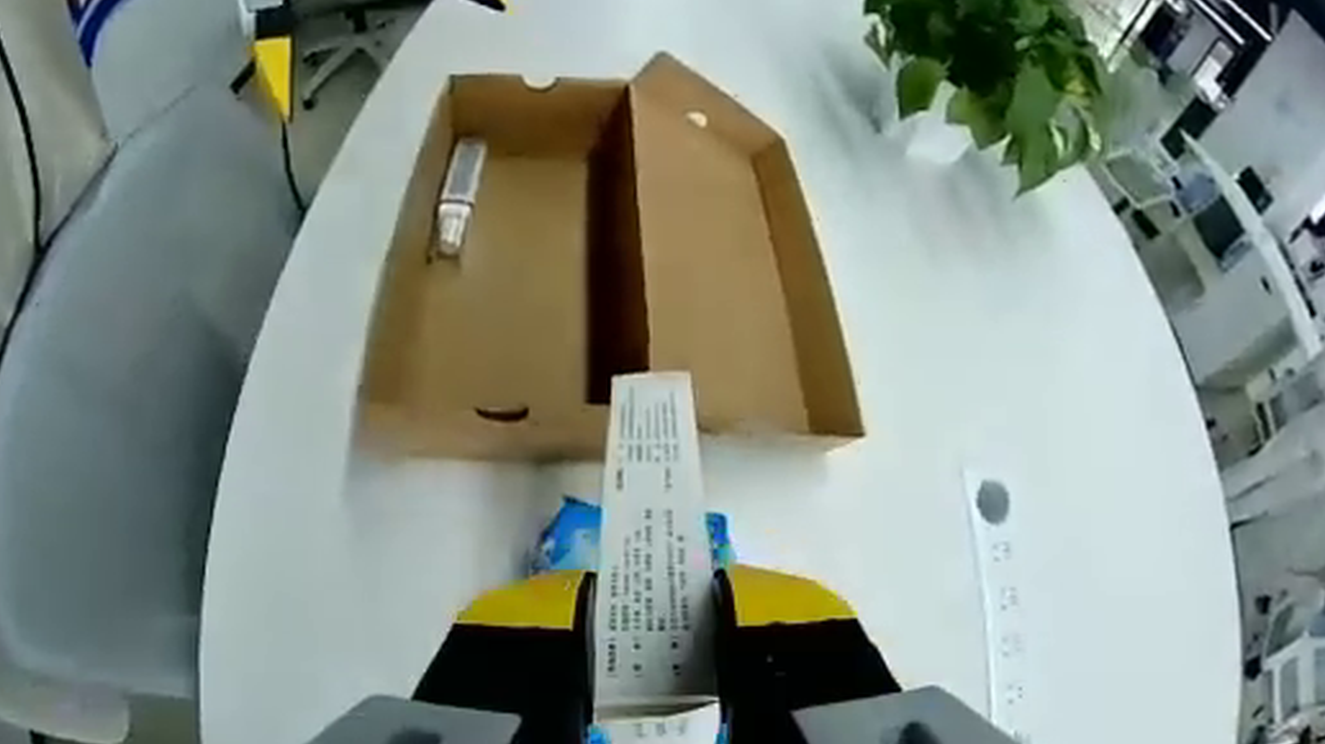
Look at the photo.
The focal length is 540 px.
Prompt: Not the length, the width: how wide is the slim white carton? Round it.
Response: 1 inch

